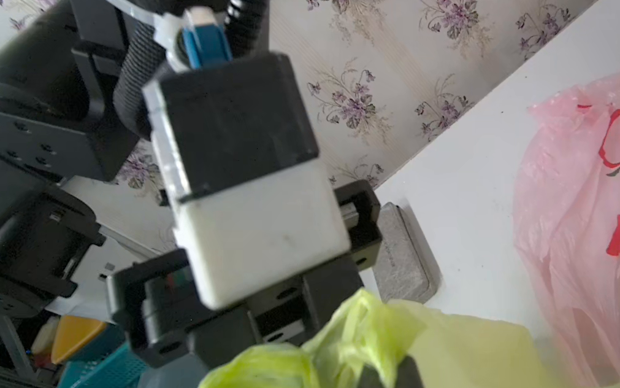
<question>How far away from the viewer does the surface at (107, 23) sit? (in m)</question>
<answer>Somewhere near 0.184 m.</answer>
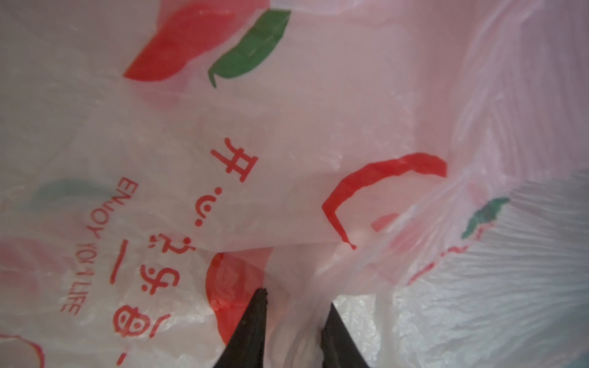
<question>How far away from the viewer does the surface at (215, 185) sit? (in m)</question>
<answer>Somewhere near 0.110 m.</answer>
